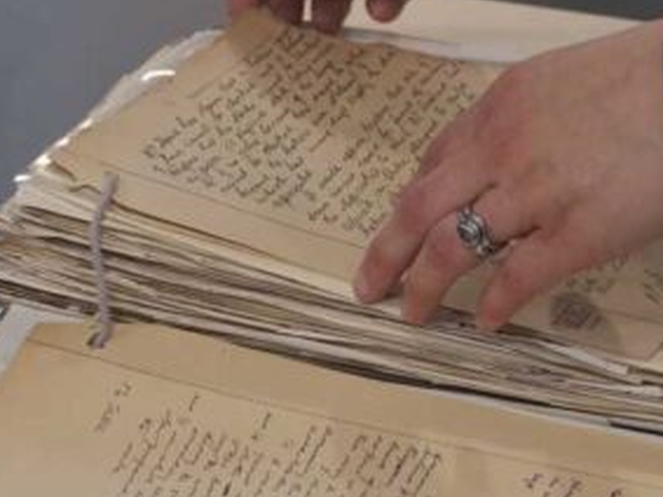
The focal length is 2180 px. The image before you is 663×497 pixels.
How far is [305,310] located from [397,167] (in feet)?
0.33

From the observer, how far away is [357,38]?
1097 mm

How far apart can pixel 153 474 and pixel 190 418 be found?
0.12 feet

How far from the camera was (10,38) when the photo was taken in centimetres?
117

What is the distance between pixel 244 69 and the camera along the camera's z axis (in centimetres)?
102

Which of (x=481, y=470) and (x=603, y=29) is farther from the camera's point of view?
(x=603, y=29)

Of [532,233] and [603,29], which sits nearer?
[532,233]

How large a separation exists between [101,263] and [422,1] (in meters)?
0.32

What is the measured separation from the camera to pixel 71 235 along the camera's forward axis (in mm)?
916

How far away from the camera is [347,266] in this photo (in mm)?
885

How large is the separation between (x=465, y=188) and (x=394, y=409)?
0.30 ft

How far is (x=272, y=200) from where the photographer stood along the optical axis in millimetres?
921

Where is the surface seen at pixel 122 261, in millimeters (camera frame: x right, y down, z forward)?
(-86, 5, 913)

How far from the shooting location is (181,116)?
0.97 m

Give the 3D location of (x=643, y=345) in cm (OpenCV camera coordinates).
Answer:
(12, 4, 84)

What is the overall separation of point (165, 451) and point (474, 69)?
0.28 meters

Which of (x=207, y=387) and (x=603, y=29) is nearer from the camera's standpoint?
(x=207, y=387)

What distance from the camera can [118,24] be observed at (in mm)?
1179

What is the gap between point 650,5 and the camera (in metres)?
1.17

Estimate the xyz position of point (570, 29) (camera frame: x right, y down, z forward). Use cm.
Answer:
(12, -11, 112)

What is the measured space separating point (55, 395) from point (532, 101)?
0.73ft
